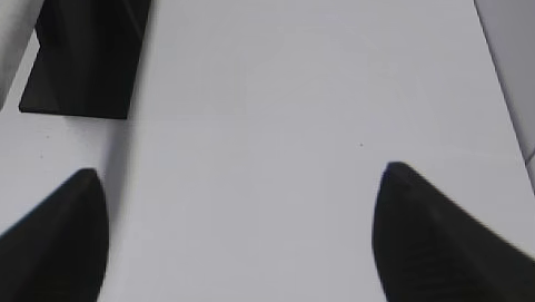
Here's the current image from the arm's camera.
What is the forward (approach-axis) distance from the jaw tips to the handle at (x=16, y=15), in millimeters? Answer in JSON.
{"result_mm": 162}
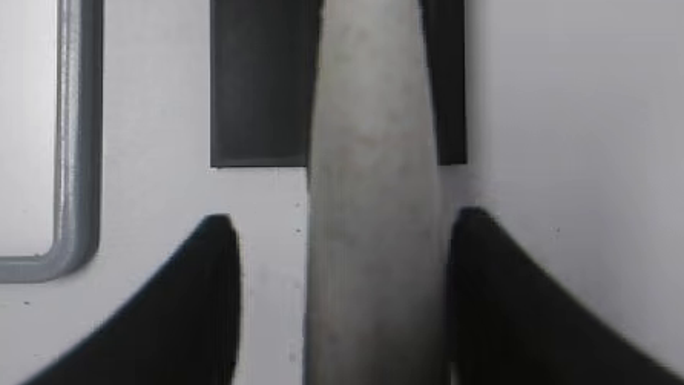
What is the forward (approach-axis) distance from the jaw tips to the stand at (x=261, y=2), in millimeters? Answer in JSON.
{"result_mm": 123}
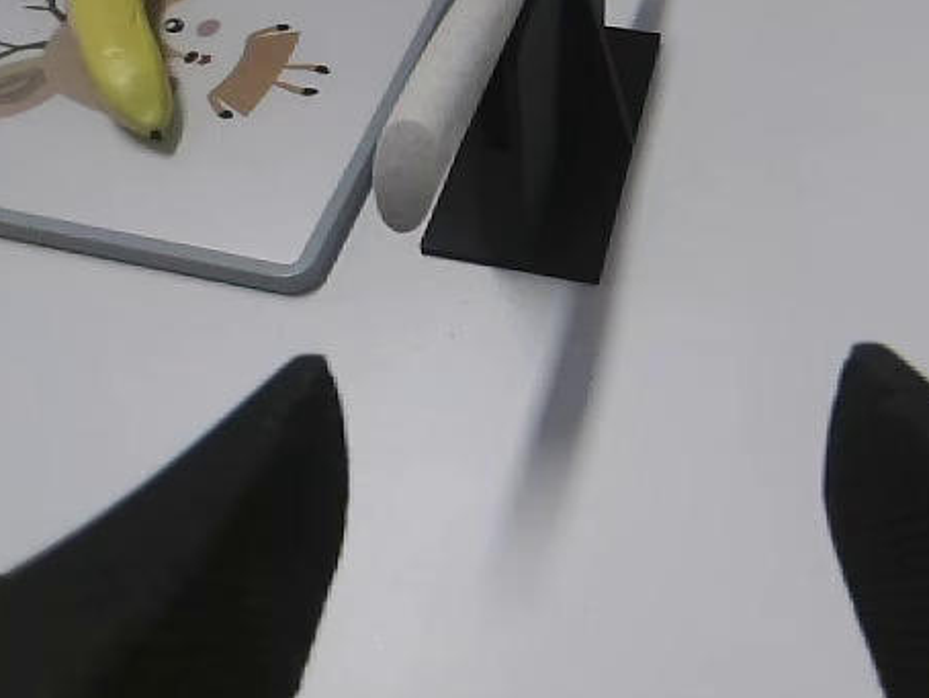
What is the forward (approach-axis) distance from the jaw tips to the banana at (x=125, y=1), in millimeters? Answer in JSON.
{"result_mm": 370}
